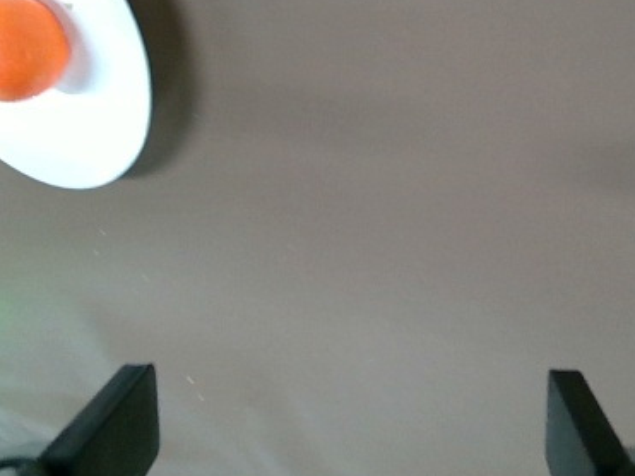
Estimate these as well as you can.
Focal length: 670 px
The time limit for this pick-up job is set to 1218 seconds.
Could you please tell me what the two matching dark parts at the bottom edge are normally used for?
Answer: Gripping and holding objects
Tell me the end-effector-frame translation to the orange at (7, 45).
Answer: left by 24 cm, up by 9 cm, forward by 27 cm
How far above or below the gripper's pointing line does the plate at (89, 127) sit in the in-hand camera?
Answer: up by 3 cm
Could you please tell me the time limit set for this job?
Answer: The time limit is 1218 seconds.
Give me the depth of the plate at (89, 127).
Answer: roughly 49 cm
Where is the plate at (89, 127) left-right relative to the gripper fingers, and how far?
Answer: left by 22 cm
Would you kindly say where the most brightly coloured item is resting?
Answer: The orange is on the white plate.
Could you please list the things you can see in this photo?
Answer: I can see an orange, a white plate, two dark gripper fingers and a greyish surface.
